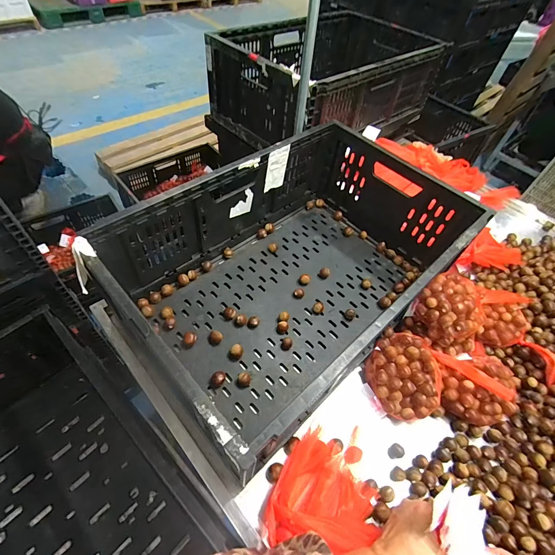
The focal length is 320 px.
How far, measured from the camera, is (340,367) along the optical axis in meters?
0.367

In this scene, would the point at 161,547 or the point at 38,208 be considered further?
the point at 38,208

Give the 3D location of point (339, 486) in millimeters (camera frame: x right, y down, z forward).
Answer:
(91, 307, 466)

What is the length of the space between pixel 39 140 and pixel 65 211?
385 millimetres

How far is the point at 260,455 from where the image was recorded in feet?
1.495

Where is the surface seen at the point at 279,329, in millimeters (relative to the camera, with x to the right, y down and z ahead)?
(3, 101, 622)

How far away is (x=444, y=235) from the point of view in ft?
2.160

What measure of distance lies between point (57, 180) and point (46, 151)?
352mm

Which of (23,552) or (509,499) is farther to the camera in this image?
(23,552)

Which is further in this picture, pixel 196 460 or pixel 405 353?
pixel 405 353

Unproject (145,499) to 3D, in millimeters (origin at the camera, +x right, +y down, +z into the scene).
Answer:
(-270, 454, 646)

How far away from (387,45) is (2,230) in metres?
1.219

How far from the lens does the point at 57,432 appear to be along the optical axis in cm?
70.9

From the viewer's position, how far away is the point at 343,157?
2.444ft

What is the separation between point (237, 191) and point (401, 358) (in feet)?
1.443

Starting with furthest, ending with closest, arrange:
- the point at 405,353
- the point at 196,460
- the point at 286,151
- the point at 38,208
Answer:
the point at 38,208
the point at 286,151
the point at 405,353
the point at 196,460

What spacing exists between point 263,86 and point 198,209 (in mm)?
408

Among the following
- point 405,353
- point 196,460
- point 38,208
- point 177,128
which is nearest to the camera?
point 196,460

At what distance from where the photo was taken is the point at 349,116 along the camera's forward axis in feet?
2.764

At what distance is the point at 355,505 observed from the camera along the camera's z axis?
0.452 meters

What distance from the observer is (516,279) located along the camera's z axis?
733mm

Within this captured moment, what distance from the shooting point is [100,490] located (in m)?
0.654

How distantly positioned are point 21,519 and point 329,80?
42.98 inches
